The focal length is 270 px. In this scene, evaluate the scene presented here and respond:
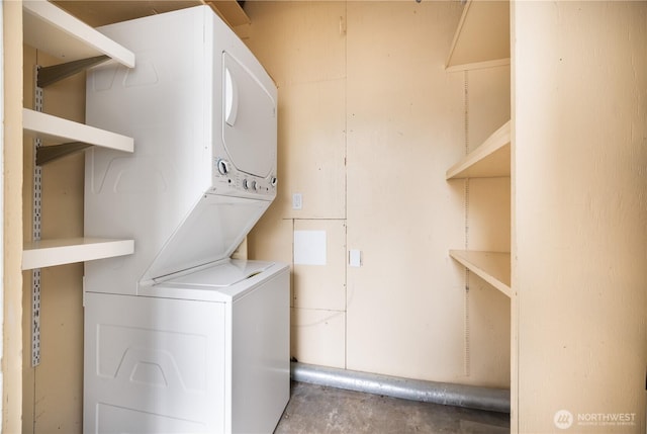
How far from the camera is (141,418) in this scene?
107 cm

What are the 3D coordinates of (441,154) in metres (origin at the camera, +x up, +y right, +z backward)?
(0.41, 0.77, -1.74)

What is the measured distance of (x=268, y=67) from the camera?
2037 mm

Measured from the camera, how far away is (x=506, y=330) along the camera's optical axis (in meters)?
1.66

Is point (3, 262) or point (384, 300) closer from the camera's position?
point (3, 262)

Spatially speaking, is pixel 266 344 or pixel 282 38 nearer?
pixel 266 344

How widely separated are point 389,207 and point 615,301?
124cm

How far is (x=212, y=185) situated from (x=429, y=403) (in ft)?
6.00

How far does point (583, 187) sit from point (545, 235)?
0.14 metres

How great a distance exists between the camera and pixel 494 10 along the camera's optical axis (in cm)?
120

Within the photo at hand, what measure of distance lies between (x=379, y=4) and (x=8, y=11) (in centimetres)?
200

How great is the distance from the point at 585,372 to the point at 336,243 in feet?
4.55

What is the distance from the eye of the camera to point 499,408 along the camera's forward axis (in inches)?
62.5

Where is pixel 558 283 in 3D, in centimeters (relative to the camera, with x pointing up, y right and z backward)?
(-17, 59, -67)

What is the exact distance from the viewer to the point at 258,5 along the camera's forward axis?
2.05 meters

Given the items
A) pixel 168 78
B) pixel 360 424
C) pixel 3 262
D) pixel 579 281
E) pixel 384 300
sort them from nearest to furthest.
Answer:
pixel 3 262, pixel 579 281, pixel 168 78, pixel 360 424, pixel 384 300

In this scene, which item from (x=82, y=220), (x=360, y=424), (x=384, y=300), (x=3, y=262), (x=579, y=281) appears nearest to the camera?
(x=3, y=262)

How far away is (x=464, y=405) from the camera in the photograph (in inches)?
64.3

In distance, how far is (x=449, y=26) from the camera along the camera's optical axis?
5.68 feet

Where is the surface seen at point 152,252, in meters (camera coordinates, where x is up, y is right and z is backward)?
(-0.14, -0.69, -1.07)

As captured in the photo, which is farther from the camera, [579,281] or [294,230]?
[294,230]

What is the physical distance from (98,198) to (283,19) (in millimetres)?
1766

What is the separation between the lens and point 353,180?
188cm
